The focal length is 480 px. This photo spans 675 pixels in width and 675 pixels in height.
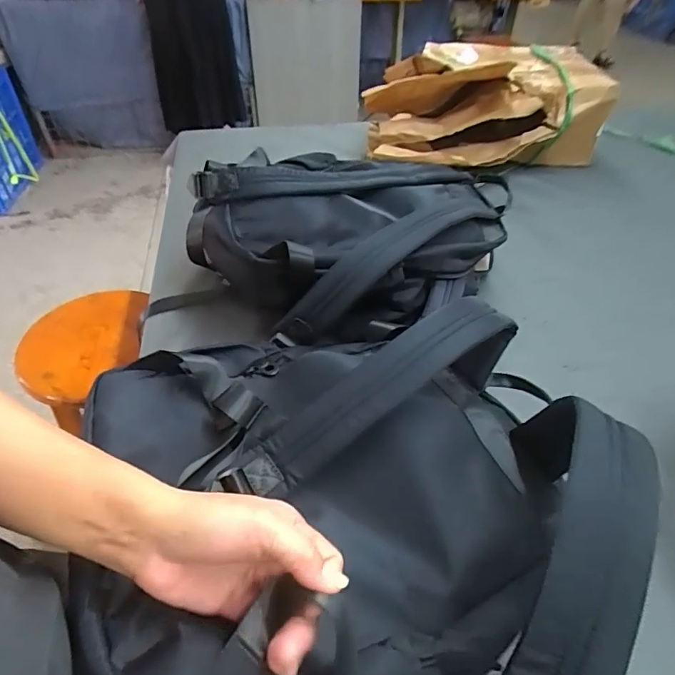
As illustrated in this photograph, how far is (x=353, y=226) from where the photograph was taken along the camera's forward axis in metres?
0.573

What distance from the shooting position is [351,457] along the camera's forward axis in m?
0.371

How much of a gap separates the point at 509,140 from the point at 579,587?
0.846 meters

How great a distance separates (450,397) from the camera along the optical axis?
436 mm

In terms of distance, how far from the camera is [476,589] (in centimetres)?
32.8

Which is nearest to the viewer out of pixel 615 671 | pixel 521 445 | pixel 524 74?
pixel 615 671

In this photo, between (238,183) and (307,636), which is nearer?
(307,636)

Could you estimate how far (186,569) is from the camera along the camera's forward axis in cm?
25.0

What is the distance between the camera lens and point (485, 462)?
399mm

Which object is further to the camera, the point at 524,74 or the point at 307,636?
the point at 524,74

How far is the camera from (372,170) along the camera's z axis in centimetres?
67.6

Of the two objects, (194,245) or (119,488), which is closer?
(119,488)

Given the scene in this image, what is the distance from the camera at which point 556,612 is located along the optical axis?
0.741 ft

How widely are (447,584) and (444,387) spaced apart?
17.5 cm

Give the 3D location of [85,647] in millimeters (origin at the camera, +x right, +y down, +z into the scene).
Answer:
(-131, 161, 247)

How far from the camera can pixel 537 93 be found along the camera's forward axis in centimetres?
82.5

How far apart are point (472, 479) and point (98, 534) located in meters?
0.273

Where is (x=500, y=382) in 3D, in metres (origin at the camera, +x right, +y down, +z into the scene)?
(0.167, 0.046, 0.488)

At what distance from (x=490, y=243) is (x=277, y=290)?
0.893 feet

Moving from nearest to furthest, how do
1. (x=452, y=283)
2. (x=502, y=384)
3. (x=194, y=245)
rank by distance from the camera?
(x=502, y=384) → (x=452, y=283) → (x=194, y=245)

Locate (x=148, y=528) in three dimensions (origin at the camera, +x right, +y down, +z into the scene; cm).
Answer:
(-9.8, 9.9, 24.7)

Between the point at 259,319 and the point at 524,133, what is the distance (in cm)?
63.2

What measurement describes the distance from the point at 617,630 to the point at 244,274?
476mm
